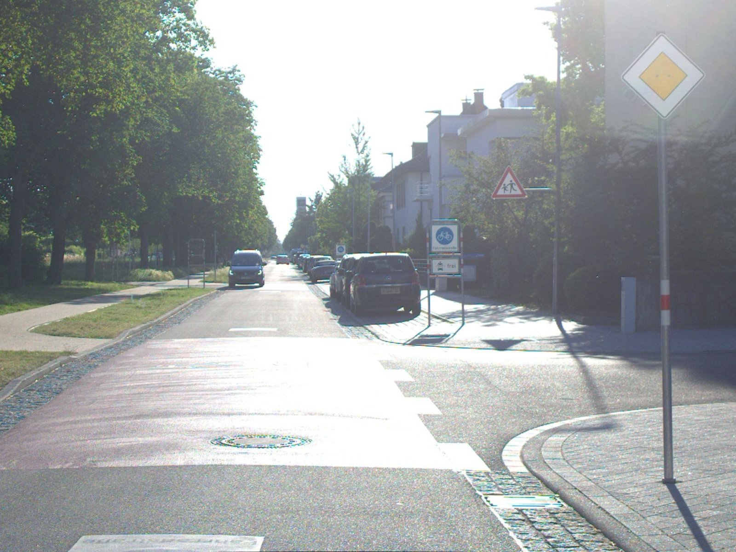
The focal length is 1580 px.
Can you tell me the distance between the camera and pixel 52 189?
199 feet

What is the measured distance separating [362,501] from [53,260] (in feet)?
173

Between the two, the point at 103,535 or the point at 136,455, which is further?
the point at 136,455

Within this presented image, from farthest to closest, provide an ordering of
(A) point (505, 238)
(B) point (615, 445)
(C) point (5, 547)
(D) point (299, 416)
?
1. (A) point (505, 238)
2. (D) point (299, 416)
3. (B) point (615, 445)
4. (C) point (5, 547)

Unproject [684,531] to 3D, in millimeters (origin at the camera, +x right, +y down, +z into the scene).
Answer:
(1831, 1469, 9180)

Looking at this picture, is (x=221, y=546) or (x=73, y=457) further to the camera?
(x=73, y=457)

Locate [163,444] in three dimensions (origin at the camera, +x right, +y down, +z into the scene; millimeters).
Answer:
(-1699, 1388, 13035)

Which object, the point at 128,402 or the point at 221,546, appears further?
the point at 128,402

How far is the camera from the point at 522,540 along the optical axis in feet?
29.4

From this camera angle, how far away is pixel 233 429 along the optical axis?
556 inches

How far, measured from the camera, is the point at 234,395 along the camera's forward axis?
16.9 meters

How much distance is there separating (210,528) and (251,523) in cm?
27

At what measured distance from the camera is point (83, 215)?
6186cm

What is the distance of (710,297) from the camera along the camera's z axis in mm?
28214

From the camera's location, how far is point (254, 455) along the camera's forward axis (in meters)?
12.2

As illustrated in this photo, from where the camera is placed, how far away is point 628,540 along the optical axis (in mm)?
8974

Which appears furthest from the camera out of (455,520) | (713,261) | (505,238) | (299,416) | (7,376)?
(505,238)

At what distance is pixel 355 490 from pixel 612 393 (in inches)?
301

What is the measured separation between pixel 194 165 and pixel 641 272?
3814 cm

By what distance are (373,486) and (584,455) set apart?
2473 millimetres

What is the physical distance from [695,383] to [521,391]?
2343mm

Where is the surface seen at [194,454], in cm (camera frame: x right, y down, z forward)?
(-136, 140, 1238)

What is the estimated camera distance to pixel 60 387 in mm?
18574
